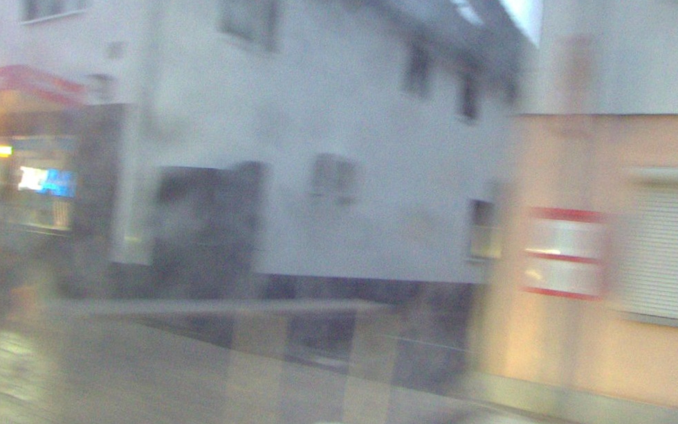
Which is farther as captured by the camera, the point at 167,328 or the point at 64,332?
the point at 167,328

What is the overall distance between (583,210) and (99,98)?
21.0ft

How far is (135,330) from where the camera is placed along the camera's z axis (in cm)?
834

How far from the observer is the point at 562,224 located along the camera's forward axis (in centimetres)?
600

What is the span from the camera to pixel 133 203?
8.89 metres

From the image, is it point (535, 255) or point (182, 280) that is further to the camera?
point (182, 280)

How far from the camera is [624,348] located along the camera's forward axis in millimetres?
6018

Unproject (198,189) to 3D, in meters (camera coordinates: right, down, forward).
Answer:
(-1.85, -0.27, 9.06)

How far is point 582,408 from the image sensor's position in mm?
6096

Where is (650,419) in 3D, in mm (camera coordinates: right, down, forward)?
(2699, 1728, 5791)

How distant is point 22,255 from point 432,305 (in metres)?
8.55

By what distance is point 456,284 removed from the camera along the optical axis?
15875 mm

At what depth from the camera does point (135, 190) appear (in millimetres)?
8904

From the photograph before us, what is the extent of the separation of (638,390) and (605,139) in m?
2.19

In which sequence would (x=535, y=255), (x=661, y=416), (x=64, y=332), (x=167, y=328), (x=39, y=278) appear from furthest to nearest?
(x=39, y=278), (x=167, y=328), (x=64, y=332), (x=535, y=255), (x=661, y=416)

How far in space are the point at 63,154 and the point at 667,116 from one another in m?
7.75

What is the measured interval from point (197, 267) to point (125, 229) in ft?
3.37

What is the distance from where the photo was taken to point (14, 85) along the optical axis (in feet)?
28.8

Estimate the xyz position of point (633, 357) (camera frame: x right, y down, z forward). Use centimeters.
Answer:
(261, 125, 597)

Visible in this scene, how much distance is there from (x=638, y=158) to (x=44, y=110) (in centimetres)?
801

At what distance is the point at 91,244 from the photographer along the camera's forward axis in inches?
358

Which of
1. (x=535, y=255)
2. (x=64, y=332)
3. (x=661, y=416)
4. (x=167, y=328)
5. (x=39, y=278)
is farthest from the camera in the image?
(x=39, y=278)

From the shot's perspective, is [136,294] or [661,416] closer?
[661,416]
